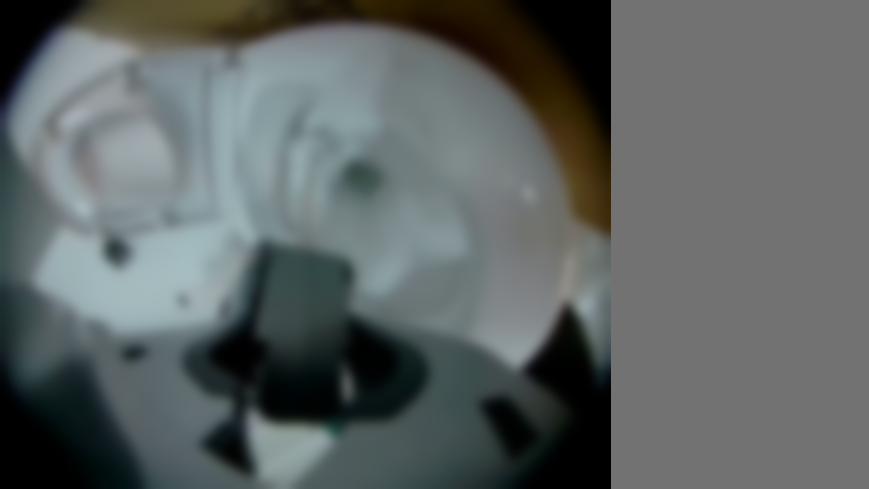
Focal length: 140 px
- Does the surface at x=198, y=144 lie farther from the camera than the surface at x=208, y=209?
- no
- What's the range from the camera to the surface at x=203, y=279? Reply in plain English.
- Estimated at 0.899 meters.
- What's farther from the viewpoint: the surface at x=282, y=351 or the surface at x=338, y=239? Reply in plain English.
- The more distant is the surface at x=338, y=239.
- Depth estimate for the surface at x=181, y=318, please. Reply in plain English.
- Depth: 1.746 meters.
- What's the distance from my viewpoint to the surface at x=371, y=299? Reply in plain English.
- The camera is 0.260 meters from the surface at x=371, y=299.
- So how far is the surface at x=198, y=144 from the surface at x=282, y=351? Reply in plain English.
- That's roughly 0.373 meters.
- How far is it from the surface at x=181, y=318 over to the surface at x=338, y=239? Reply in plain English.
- Estimated: 2.783 meters.
